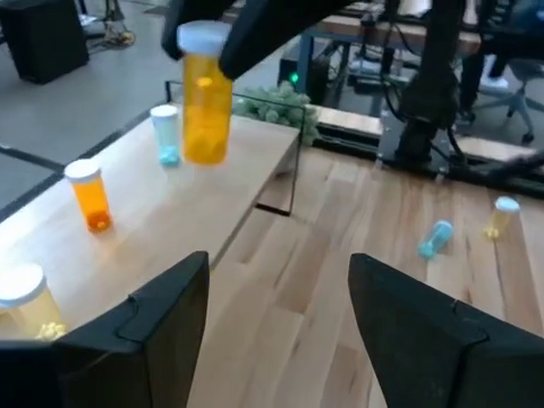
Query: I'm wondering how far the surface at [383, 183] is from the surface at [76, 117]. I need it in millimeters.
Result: 2431 millimeters
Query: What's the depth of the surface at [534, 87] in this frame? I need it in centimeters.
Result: 309.5 centimeters
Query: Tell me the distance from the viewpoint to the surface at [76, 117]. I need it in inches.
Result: 96.3 inches
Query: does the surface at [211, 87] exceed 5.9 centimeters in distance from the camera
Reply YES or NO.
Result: YES
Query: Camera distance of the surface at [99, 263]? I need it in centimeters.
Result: 28.8 centimeters
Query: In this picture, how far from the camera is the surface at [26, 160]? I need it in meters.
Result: 2.035 meters
